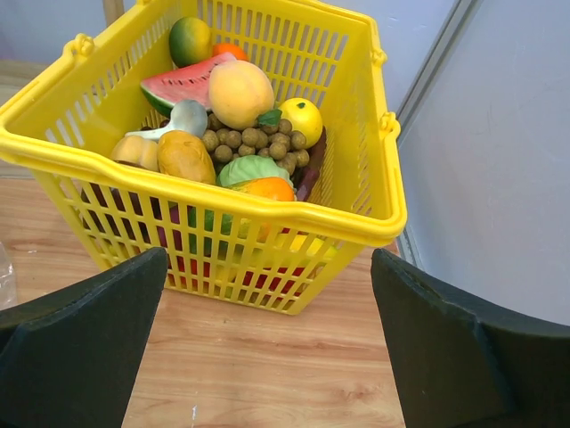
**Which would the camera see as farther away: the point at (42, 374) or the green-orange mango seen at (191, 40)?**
The green-orange mango seen at (191, 40).

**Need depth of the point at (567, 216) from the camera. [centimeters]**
Approximately 36.7 cm.

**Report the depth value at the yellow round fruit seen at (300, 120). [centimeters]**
Approximately 52.2 cm.

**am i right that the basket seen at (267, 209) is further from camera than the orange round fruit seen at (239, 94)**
No.

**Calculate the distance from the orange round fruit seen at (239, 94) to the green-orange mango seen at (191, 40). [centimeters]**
Approximately 16.5 cm.

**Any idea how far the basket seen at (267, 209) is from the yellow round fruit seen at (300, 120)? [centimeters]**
Approximately 31.1 cm.

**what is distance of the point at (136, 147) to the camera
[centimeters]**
Approximately 38.8 cm.

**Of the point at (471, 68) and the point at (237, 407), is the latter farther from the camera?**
No.

